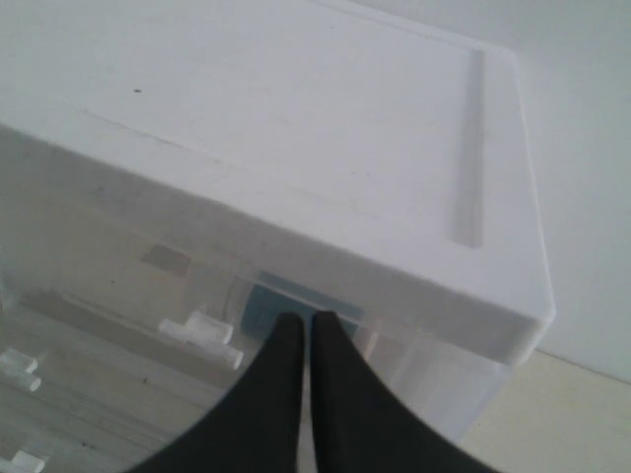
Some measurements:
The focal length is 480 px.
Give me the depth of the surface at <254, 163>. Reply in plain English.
From the lens, the surface at <254, 163> is about 14.7 cm away.
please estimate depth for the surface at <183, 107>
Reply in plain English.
The photo places the surface at <183, 107> at a depth of 16.6 cm.
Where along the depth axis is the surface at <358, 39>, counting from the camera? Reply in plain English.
In camera coordinates, the surface at <358, 39> has a depth of 26.6 cm.
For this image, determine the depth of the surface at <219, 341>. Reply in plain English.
From where the picture was taken, the surface at <219, 341> is about 15.7 cm away.
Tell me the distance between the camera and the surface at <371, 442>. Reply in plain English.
The scene depth at the surface at <371, 442> is 6.6 cm.
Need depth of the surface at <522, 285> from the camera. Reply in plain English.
Looking through the camera, the surface at <522, 285> is about 12.3 cm away.
